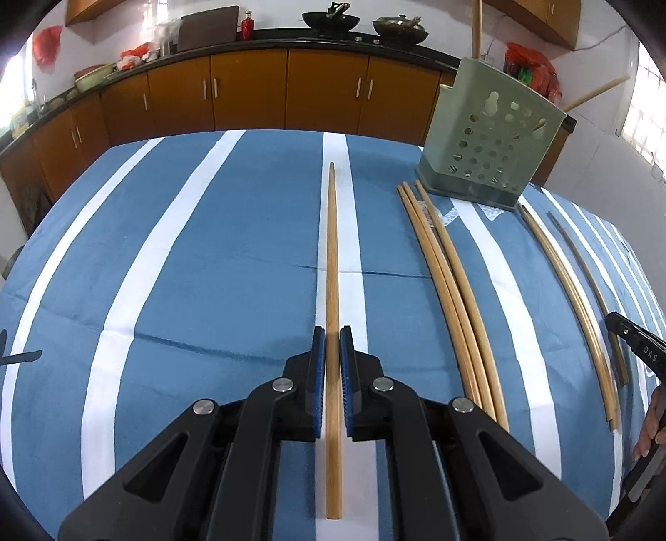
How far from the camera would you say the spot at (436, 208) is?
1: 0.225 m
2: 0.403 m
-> 1
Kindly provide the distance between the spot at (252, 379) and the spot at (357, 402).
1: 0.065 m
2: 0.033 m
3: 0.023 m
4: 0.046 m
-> 1
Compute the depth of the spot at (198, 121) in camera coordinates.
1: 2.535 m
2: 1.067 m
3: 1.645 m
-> 2
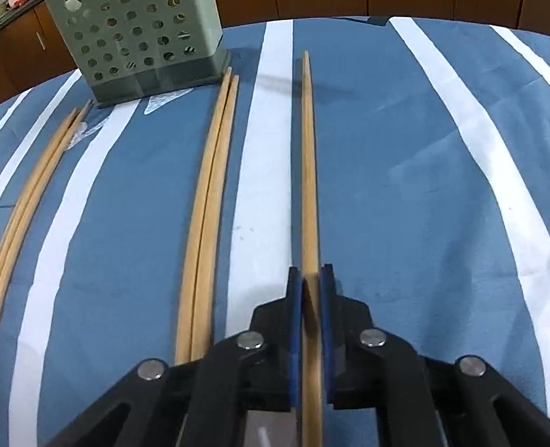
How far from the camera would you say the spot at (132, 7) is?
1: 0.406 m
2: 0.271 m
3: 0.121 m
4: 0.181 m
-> 4
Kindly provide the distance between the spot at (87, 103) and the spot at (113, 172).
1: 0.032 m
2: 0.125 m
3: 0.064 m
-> 2
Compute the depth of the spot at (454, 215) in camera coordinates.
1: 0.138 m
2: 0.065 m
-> 1
